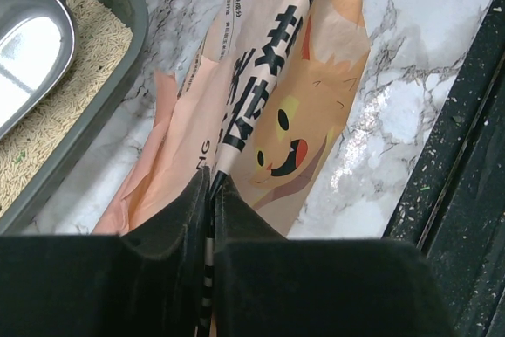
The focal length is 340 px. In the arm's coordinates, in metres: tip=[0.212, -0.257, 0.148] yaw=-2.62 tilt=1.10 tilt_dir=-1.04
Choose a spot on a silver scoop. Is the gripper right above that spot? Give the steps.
Silver scoop: pixel (11, 38)
Where the gripper would land: (213, 180)
Offset right in the picture ≈ -0.168 m
Offset up in the picture ≈ 0.122 m
Picture right, in the arm's axes = (cos(yaw), sin(yaw)) = (cos(-2.62), sin(-2.62)) = (-0.867, -0.498)
Picture up, in the arm's axes = (-sin(yaw), cos(yaw)) = (0.498, -0.867)
Move = offset right × picture right + offset up × picture up = -0.168 × (-0.867, -0.498) + 0.122 × (0.498, -0.867) = (0.206, -0.022) m
New position = tip + move = (0.212, -0.257) + (0.206, -0.022) = (0.418, -0.279) m
Length of the move = √(0.206² + (-0.022)²) = 0.207 m
Lined up (within 0.02 m)? 0.207 ≥ 0.02, so no
